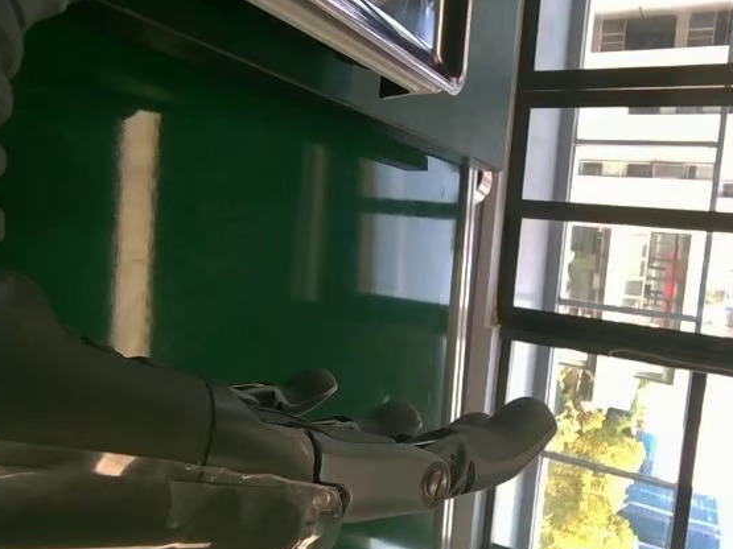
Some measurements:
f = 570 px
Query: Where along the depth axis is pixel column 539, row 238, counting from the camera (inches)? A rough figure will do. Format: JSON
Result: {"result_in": 91}
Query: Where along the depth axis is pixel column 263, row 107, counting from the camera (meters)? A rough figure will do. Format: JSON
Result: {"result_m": 0.36}
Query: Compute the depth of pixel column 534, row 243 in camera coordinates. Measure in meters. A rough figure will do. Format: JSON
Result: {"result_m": 2.33}
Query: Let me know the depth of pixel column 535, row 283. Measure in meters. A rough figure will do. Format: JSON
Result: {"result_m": 2.33}
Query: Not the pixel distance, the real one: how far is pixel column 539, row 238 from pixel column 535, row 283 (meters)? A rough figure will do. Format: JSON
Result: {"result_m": 0.19}
